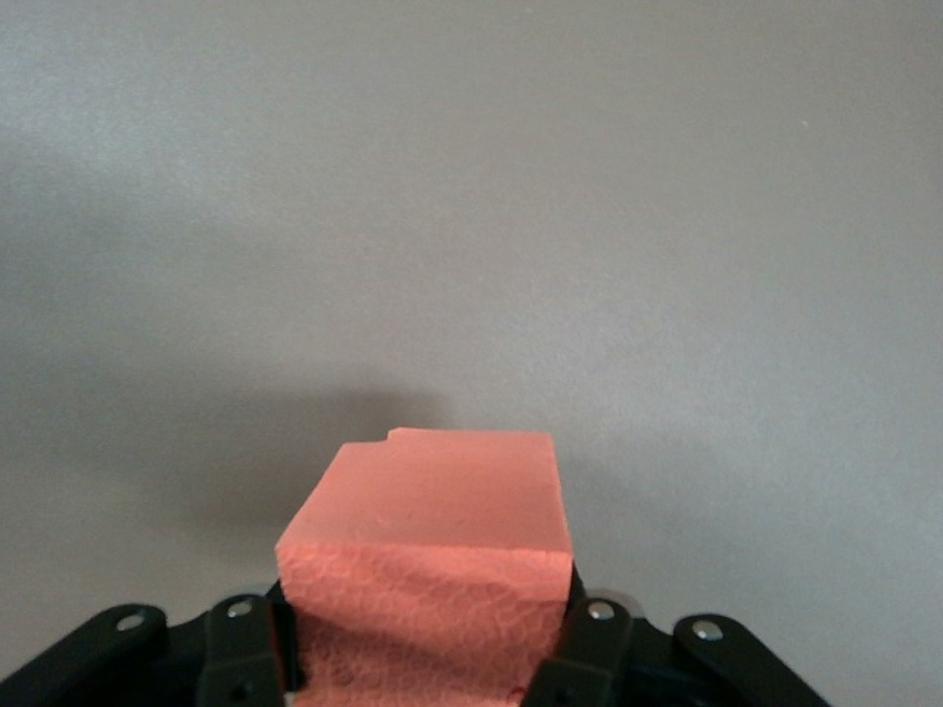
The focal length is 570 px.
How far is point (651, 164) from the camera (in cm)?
23.7
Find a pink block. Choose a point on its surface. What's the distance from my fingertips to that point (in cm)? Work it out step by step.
Where the fingertips would meet: pixel (440, 575), depth ≈ 16.4 cm
Pink block: pixel (428, 551), depth ≈ 11.1 cm
Ahead = object depth − fingertip depth = 11.1 − 16.4 = -5.3 cm
Right of the fingertips ≈ 0.1 cm
Down from the fingertips ≈ -2.5 cm
Total distance = √(ahead² + right² + down²) = √((-5.3)² + 0.1² + (-2.5)²) = 5.9 cm
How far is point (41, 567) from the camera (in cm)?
21.2
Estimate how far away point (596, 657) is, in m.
0.097
